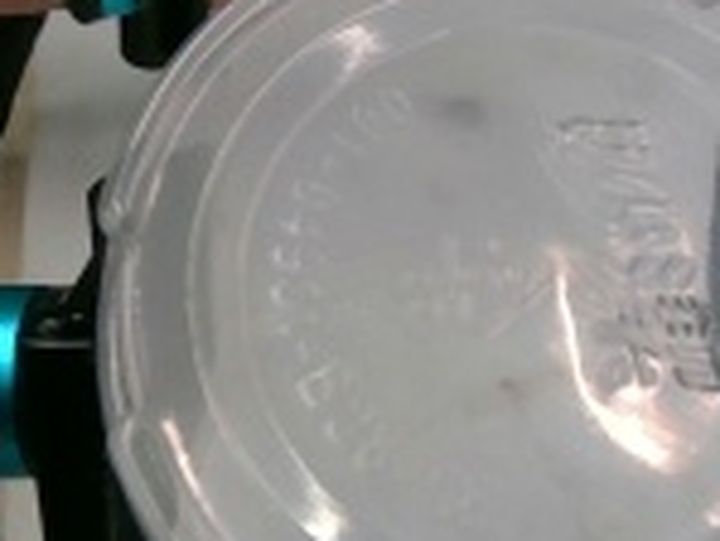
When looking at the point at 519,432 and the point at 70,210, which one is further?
the point at 70,210

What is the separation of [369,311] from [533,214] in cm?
1.6

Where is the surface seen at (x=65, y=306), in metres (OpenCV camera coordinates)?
(-0.025, 0.003, 0.089)

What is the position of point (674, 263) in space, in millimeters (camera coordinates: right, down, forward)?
(25, -1, 86)

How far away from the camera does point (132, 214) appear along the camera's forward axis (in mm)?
84

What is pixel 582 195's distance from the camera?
8.8 centimetres

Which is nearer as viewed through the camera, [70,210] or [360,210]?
[360,210]

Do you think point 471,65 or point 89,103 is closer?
point 471,65

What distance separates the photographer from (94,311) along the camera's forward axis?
3.43 inches

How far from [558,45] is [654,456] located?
0.116ft

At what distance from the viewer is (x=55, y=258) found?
1.216 ft

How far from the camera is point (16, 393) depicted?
0.280ft

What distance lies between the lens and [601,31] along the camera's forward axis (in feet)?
0.299

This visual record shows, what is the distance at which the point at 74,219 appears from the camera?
0.386m

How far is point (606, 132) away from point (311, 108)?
2.5 cm

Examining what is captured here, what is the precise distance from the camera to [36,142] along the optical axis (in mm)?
429
